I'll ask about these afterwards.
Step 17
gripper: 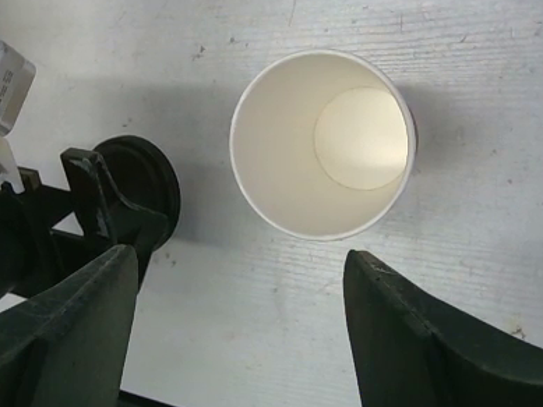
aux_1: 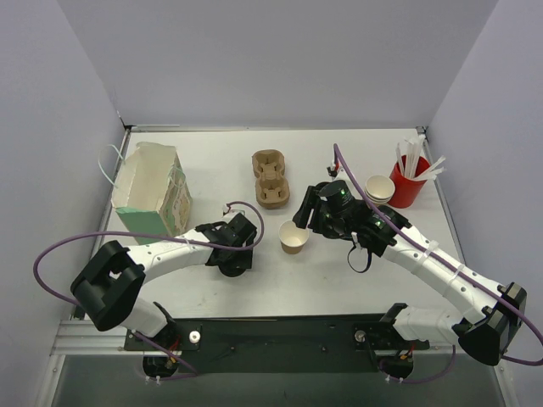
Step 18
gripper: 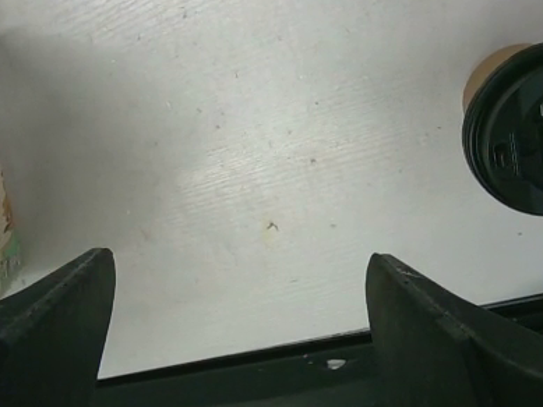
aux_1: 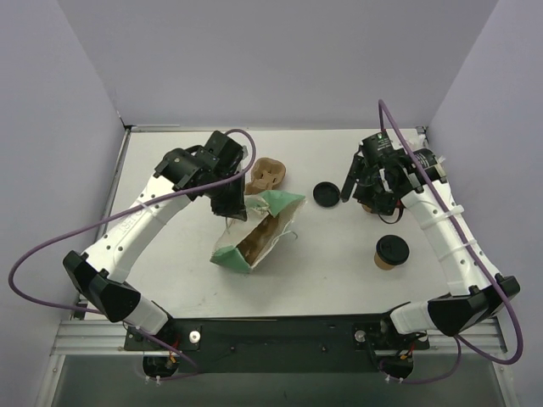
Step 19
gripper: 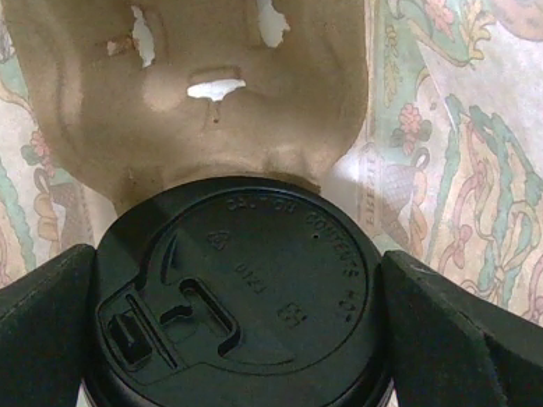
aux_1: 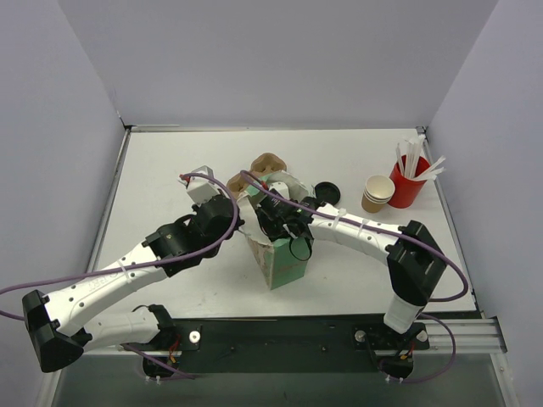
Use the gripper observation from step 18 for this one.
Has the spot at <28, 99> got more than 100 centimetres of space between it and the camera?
No.
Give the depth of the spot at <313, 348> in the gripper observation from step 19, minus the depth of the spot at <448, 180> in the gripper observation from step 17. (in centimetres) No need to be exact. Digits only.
-18
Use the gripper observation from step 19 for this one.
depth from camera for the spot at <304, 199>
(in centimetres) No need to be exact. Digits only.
16
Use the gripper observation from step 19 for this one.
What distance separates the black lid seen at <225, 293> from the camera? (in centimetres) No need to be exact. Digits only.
14
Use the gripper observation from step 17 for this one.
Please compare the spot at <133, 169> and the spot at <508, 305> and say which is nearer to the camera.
spot at <508, 305>
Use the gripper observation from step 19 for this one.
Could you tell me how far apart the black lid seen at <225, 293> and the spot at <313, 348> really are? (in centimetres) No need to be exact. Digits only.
3
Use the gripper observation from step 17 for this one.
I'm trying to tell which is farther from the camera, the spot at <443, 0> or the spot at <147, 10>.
spot at <147, 10>
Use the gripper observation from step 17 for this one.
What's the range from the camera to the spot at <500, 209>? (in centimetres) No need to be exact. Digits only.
31
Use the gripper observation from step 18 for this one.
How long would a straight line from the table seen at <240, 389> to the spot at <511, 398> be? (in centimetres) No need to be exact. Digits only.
45
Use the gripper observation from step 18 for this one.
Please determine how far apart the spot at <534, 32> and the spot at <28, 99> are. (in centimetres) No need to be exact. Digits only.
35
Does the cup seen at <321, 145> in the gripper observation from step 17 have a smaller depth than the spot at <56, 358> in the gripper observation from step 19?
No.
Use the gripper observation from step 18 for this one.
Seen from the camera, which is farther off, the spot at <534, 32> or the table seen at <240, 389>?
table seen at <240, 389>
